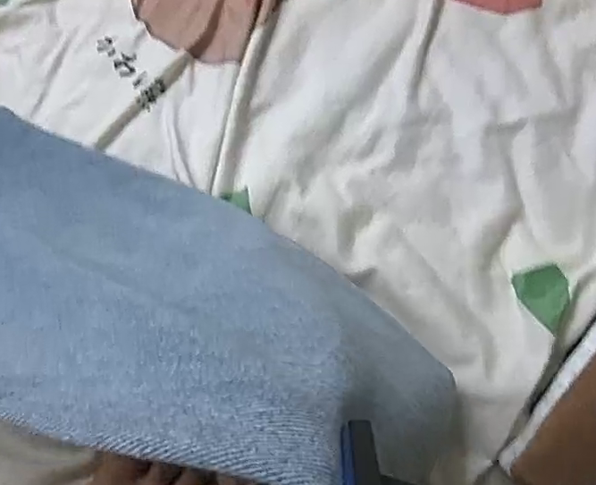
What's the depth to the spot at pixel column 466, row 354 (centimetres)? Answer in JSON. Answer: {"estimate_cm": 32.6}
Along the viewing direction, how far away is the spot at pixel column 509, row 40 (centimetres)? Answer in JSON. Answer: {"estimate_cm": 37.8}
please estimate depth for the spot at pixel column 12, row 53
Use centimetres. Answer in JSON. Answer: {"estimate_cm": 42.0}
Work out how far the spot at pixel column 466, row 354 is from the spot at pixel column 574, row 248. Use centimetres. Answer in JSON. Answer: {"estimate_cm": 10.5}
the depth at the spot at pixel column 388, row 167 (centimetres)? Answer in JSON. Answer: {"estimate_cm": 36.5}
